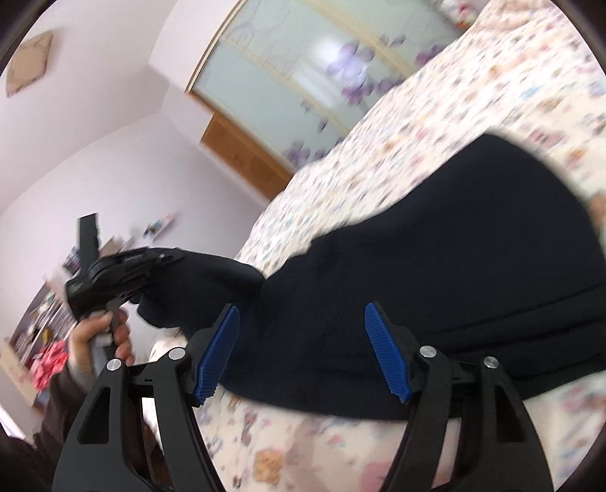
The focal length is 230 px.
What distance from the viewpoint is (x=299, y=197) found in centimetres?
93.0

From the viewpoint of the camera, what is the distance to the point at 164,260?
0.24m

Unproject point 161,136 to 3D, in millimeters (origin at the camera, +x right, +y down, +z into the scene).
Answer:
(-2190, -1693, 2796)

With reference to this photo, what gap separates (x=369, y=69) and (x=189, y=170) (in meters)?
2.66

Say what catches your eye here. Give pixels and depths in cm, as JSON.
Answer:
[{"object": "floral bedsheet", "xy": [473, 95], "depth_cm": 25.7}]

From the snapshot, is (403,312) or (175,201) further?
(175,201)

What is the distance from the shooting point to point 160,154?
2.68 m

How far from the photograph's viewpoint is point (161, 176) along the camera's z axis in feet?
8.47

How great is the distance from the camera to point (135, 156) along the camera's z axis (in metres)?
2.38

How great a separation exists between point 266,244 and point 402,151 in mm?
554

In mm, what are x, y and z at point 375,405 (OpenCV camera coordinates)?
(42, 96, 112)

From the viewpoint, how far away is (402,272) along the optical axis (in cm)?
17.1

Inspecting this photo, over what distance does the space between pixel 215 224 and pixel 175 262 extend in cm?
281.1

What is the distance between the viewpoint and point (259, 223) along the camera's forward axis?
3.512 feet

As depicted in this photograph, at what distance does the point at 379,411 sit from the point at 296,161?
2545mm

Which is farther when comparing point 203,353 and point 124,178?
point 124,178

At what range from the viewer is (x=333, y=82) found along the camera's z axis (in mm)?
1715

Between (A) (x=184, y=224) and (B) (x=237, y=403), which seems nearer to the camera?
(B) (x=237, y=403)
